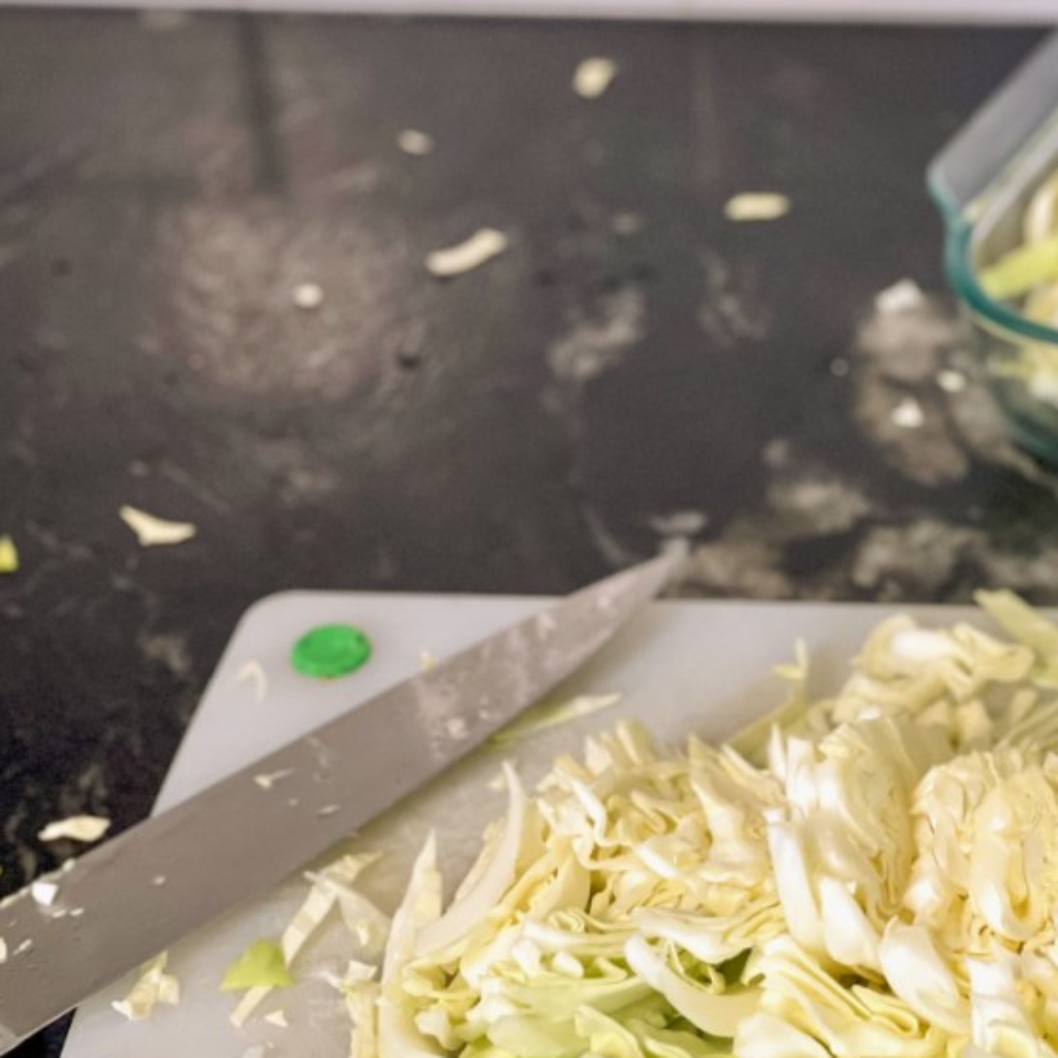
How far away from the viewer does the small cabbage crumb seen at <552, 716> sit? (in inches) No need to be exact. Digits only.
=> 27
